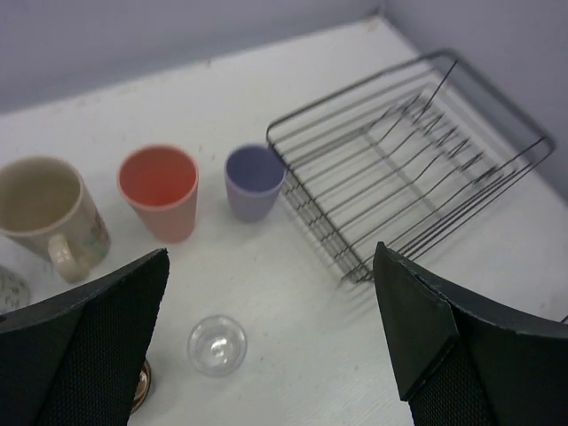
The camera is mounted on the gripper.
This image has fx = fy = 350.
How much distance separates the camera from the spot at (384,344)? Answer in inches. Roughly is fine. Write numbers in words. eighteen inches
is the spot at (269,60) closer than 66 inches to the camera yes
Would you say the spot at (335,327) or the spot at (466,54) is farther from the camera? the spot at (466,54)
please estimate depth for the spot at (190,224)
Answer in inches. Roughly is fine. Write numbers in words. eighteen inches
